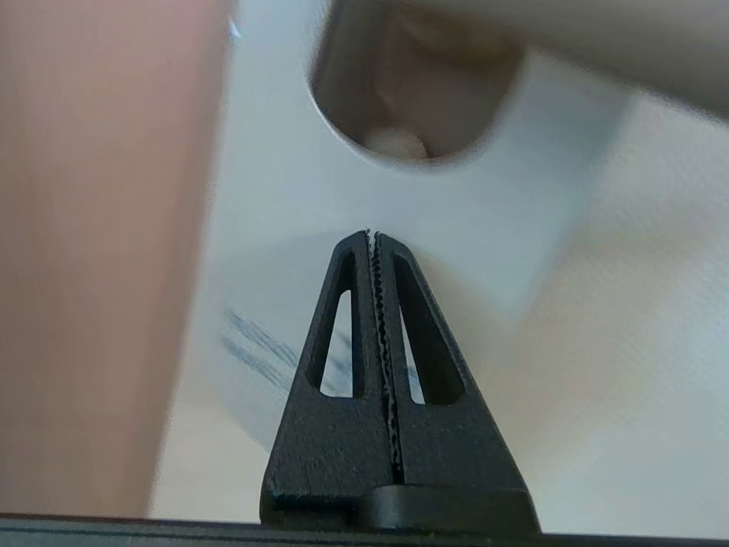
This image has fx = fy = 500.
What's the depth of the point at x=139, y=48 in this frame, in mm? 216
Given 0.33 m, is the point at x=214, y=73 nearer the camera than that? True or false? true
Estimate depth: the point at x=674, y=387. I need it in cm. 13.0
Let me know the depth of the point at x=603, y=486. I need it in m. 0.147
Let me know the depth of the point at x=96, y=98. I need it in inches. 9.2
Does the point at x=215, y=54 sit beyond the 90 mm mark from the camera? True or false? true
